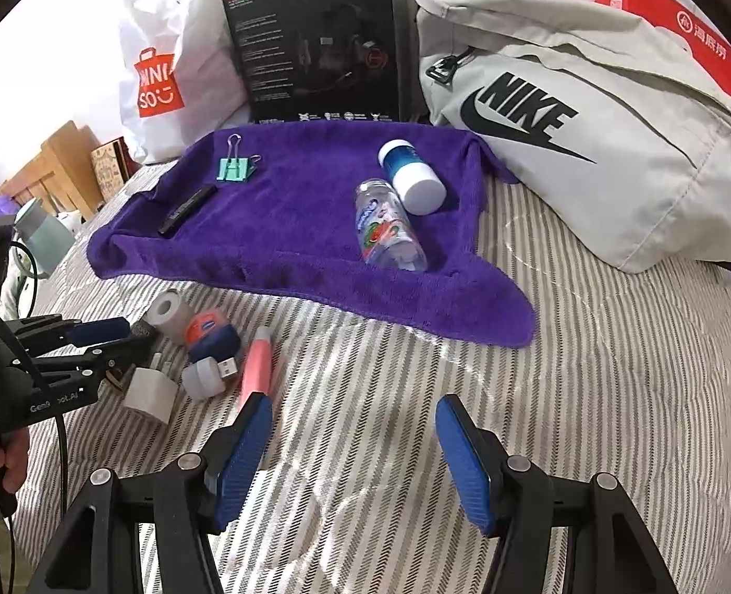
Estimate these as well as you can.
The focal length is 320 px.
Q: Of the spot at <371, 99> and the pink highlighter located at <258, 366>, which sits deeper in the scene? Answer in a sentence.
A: Of the spot at <371, 99> and the pink highlighter located at <258, 366>, the one with the larger depth is the spot at <371, 99>.
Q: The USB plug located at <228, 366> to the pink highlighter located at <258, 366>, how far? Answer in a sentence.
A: The actual distance between the USB plug located at <228, 366> and the pink highlighter located at <258, 366> is close to 2.2 centimetres.
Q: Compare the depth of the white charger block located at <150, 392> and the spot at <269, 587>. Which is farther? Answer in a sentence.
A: Of the two, the white charger block located at <150, 392> and the spot at <269, 587>, the farther is the white charger block located at <150, 392>.
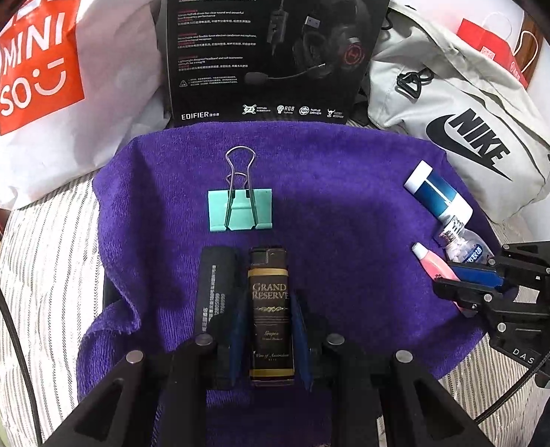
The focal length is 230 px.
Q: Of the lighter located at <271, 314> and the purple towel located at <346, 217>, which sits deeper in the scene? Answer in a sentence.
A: Of the lighter located at <271, 314> and the purple towel located at <346, 217>, the one with the larger depth is the purple towel.
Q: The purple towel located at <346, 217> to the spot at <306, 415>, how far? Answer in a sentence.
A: The actual distance between the purple towel located at <346, 217> and the spot at <306, 415> is close to 13.9 centimetres.
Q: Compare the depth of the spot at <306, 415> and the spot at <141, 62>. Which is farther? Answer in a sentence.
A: Of the two, the spot at <306, 415> and the spot at <141, 62>, the farther is the spot at <141, 62>.
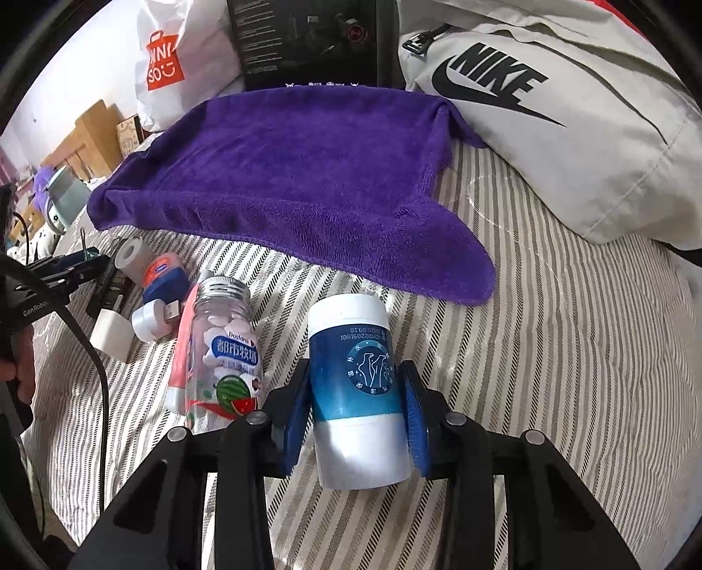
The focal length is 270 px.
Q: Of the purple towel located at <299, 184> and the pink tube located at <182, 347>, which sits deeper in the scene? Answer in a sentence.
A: Of the purple towel located at <299, 184> and the pink tube located at <182, 347>, the one with the larger depth is the purple towel.
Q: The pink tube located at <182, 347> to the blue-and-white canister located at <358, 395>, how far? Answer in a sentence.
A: The actual distance between the pink tube located at <182, 347> and the blue-and-white canister located at <358, 395> is close to 10.0 centimetres.
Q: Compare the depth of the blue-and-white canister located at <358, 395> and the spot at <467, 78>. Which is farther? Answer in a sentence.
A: Of the two, the blue-and-white canister located at <358, 395> and the spot at <467, 78>, the farther is the spot at <467, 78>.
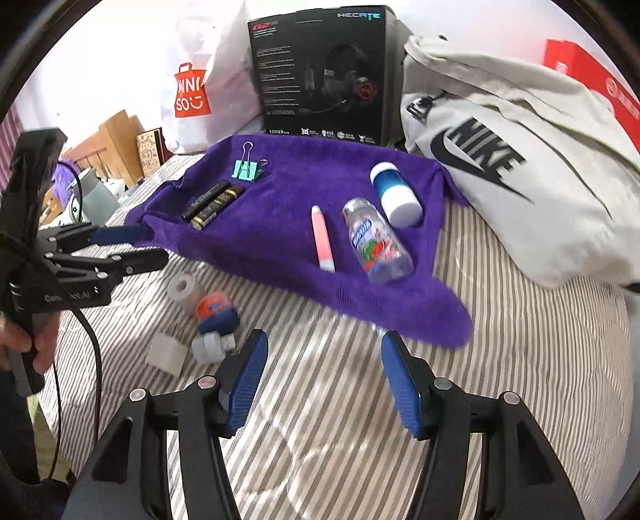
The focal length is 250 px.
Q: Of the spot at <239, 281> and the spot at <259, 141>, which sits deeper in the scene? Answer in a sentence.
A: Of the spot at <239, 281> and the spot at <259, 141>, the one with the larger depth is the spot at <259, 141>.
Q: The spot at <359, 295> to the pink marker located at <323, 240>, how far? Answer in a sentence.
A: The actual distance between the spot at <359, 295> and the pink marker located at <323, 240> is close to 6.8 centimetres.
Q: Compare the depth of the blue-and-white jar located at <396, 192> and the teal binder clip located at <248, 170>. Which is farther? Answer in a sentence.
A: Of the two, the blue-and-white jar located at <396, 192> and the teal binder clip located at <248, 170>, the farther is the teal binder clip.
